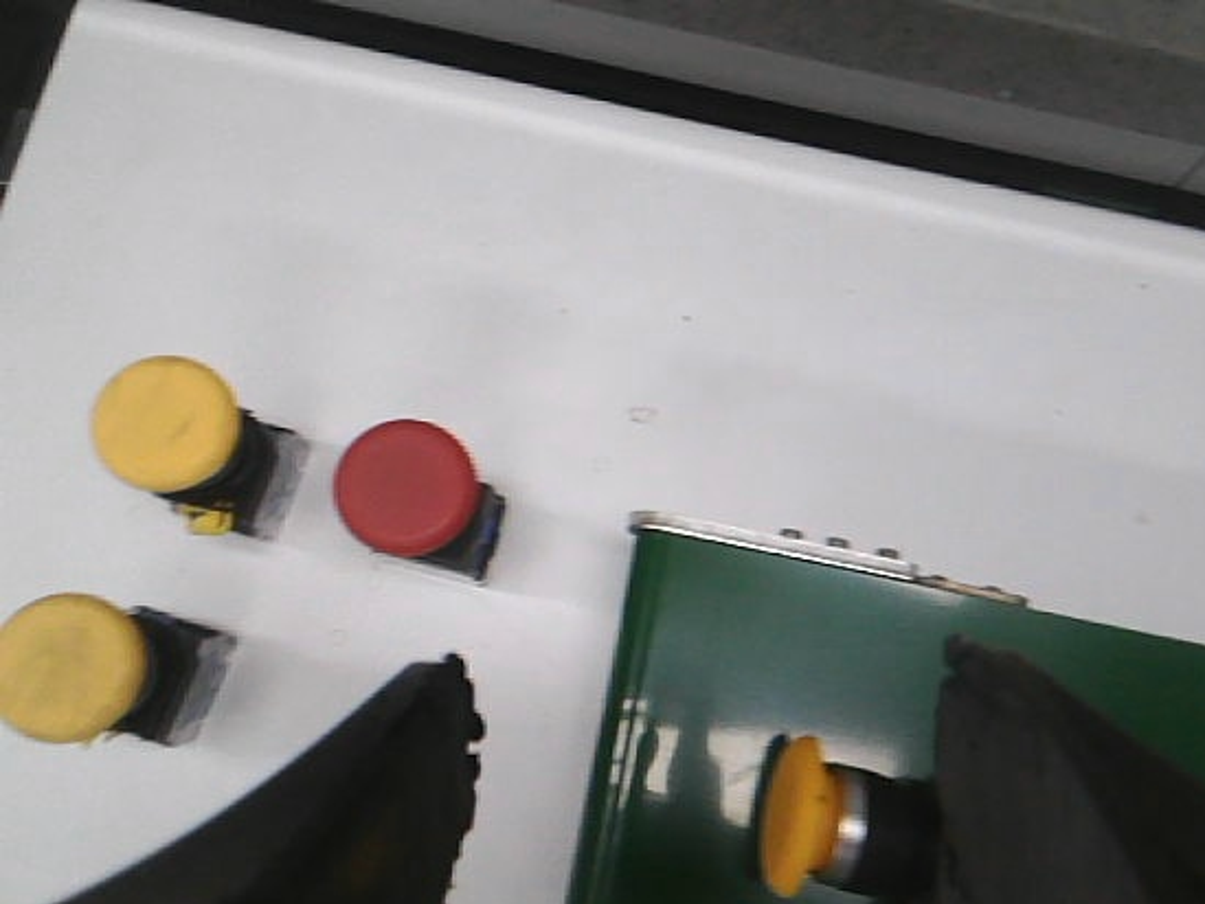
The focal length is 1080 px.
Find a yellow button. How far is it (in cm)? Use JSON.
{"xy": [71, 648], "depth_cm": 27.8}
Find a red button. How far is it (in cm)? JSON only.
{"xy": [407, 488], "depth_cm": 29.4}
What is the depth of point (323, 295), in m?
0.383
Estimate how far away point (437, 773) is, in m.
0.099
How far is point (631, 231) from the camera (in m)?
0.399
